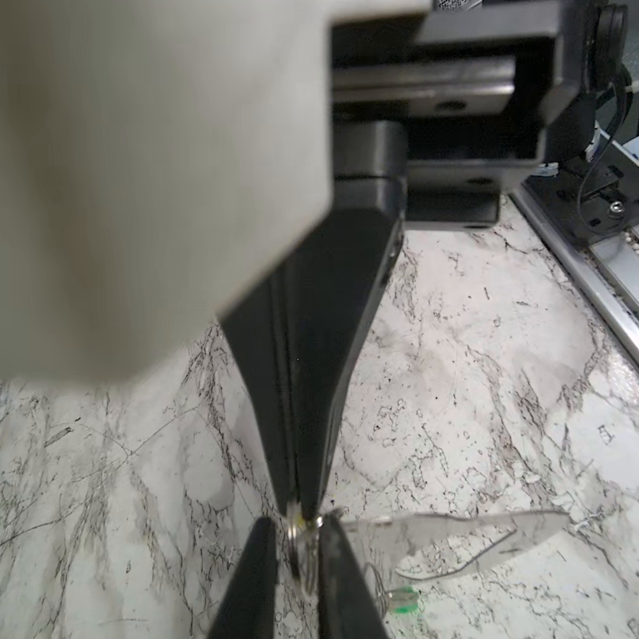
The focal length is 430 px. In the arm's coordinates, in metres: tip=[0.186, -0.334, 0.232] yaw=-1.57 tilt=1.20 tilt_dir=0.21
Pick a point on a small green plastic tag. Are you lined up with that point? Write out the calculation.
Small green plastic tag: pixel (404, 601)
Going straight down, the gripper lands at: (468, 615)
Offset right in the picture ~ -0.037 m
Offset up in the picture ~ 0.009 m
Picture right, in the arm's axes = (cos(yaw), sin(yaw)) = (cos(-1.57), sin(-1.57)) = (0.001, -1.000)
Picture up, in the arm's axes = (-sin(yaw), cos(yaw)) = (1.000, 0.001)
Move = offset right * picture right + offset up * picture up = -0.037 * (0.001, -1.000) + 0.009 * (1.000, 0.001) = (0.009, 0.037) m
New position = tip + move = (0.186, -0.334) + (0.009, 0.037) = (0.195, -0.297) m
Length of the move = sqrt(0.009**2 + 0.037**2) = 0.038 m
Lined up (within 0.02 m)? 0.038 >= 0.02, so no
